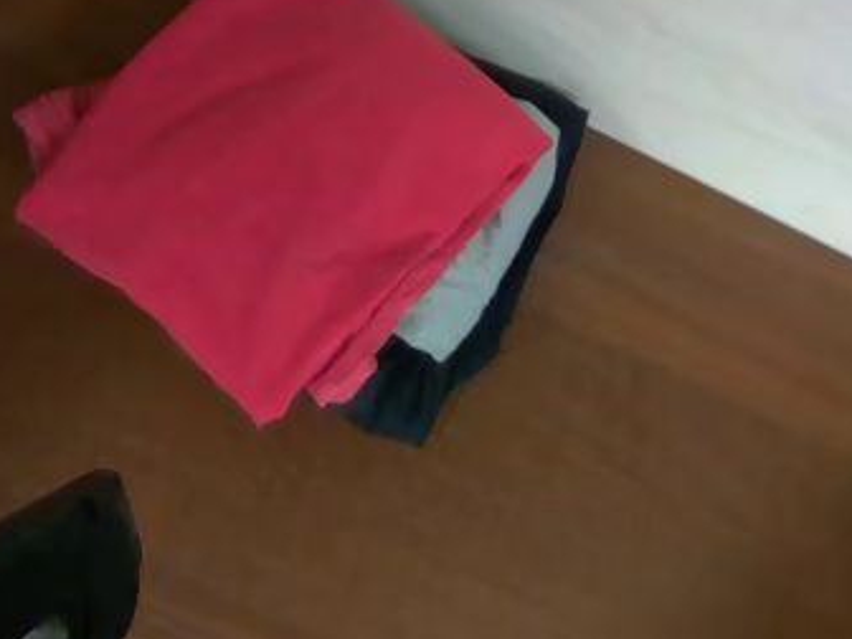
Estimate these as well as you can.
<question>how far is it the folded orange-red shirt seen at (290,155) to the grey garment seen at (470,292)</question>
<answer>12.7cm</answer>
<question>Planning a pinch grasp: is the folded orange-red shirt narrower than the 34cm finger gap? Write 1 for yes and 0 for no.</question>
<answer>1</answer>
